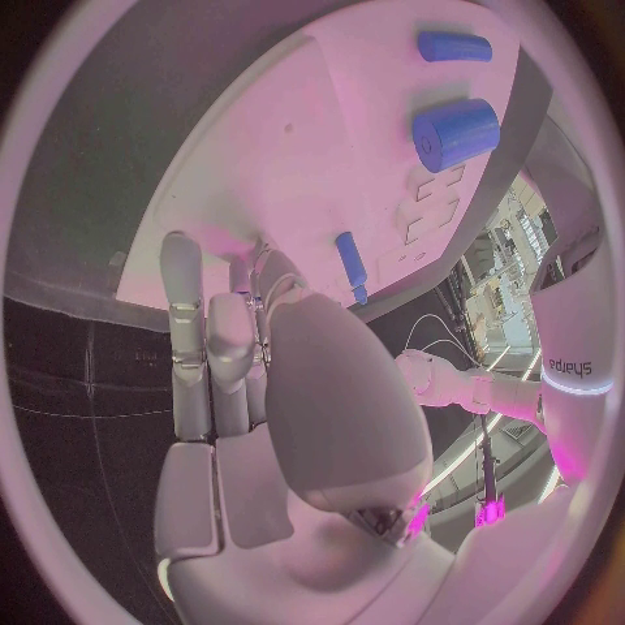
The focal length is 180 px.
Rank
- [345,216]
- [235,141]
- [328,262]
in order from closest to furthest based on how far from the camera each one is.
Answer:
[235,141] < [345,216] < [328,262]

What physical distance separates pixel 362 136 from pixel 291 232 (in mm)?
86

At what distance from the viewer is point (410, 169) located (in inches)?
4.59

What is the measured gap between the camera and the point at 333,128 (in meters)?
0.08

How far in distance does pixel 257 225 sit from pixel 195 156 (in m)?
0.07

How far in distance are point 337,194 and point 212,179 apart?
9.2 centimetres

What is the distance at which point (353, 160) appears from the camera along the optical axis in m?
0.10

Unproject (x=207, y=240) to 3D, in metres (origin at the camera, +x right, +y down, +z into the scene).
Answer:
(-0.079, -0.046, 0.123)

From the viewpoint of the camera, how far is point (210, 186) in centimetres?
8.8

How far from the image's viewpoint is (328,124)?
0.256 feet

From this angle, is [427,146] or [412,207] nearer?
[427,146]

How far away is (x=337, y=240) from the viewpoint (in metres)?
0.16

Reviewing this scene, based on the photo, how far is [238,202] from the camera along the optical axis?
107mm

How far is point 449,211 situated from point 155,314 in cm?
37.3

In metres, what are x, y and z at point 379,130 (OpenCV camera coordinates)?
(0.047, -0.094, 0.085)

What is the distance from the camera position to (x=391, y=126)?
3.24 inches

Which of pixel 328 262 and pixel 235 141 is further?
pixel 328 262

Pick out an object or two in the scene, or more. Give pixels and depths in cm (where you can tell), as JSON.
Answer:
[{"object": "thinner blue bar", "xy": [453, 44]}, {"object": "board", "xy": [259, 171], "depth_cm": 9.3}, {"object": "thick blue cylinder", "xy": [457, 130]}, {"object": "short blue peg", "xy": [349, 264], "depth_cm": 15.0}]
